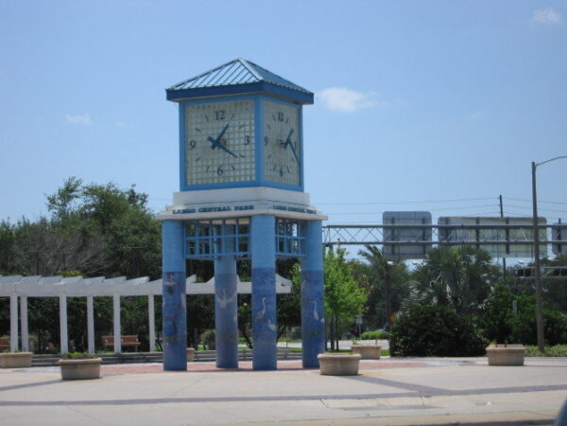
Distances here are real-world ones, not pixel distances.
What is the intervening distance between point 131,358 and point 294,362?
8.15 metres

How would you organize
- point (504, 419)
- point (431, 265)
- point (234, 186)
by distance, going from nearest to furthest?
point (504, 419) < point (234, 186) < point (431, 265)

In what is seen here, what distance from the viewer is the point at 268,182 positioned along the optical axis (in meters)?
33.3

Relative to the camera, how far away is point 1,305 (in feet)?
180

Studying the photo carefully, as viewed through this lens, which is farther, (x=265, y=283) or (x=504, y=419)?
(x=265, y=283)

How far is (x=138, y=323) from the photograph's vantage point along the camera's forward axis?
213 feet

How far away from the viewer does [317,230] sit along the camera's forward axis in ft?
113

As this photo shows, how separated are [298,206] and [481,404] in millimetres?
14949

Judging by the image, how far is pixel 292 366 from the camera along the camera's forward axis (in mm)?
35656

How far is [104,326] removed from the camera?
6388 centimetres

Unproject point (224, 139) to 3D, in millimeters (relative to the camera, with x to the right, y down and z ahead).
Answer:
(-2093, -2596, 33531)

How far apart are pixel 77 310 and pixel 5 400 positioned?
1386 inches

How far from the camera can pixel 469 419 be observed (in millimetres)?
17656

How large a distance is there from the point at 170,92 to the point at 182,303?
7.55 meters

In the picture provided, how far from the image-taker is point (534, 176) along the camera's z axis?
39.4 m

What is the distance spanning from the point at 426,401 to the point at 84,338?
44395 mm

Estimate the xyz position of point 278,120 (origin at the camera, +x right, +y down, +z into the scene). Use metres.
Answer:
(-0.19, -3.32, 34.06)

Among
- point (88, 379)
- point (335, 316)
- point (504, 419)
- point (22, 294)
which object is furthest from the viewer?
point (335, 316)

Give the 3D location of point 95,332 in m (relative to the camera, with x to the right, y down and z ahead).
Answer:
(-12.84, 8.18, 64.75)

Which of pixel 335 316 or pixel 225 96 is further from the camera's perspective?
pixel 335 316

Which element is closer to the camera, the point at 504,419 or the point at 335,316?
the point at 504,419

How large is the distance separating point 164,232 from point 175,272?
145cm

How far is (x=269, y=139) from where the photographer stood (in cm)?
3362
